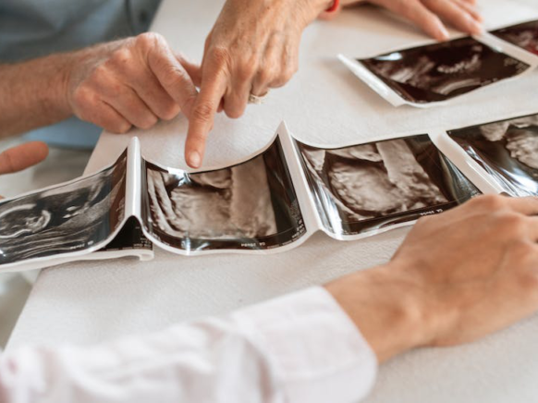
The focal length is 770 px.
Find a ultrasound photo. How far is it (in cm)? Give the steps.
Location: (382, 183)
Endpoints: (310, 185), (469, 181)
Apparent size = sqrt((469 - 310)^2 + (185 - 181)^2) = 159 px
Physical size ≈ 9.5 cm
Distance = focal length * physical size / apparent size = 770 * 9.5 / 159 = 46.0 cm
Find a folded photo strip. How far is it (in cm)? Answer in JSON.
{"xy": [216, 206], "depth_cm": 45.8}
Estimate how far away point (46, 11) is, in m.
0.658
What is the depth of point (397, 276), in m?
0.389
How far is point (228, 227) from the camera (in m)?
0.446
